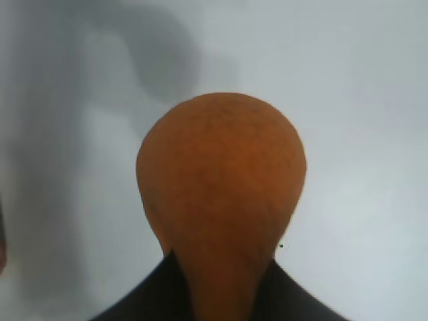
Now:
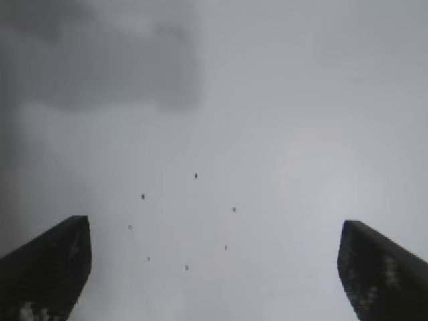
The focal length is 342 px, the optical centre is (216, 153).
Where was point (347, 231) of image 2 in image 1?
on the gripper
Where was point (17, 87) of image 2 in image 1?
[90, 75]
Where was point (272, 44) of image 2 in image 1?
[340, 51]
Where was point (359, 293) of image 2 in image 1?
on the gripper
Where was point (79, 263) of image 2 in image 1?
on the gripper
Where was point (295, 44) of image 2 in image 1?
[364, 53]
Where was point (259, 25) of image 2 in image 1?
[329, 32]
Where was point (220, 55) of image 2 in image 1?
[286, 58]
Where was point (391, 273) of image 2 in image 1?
on the gripper
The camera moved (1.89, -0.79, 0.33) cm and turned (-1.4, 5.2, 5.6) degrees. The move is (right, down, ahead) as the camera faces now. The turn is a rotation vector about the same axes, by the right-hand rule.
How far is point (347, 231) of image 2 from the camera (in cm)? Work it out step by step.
In image 1: it moves with the camera, so can't triangulate
Depth ≈ 11.7 cm
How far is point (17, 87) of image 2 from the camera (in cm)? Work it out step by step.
In image 1: (90, 75)
Lens distortion: small
With the camera's turn undone = (90, 75) rotated by (1.4, -5.2, -5.6) degrees = (45, 78)
Parallax in x = 45 - 17 = 28 px
Pixels from centre = 45 - 216 = -171 px
Depth = (focal length * move right - pixels from centre * move ahead) / parallax = (342 * 1.89 - (-171) * 0.33) / 28 = (646.38 - (-56.43)) / 28 = 702.81 / 28 = 25.1 cm
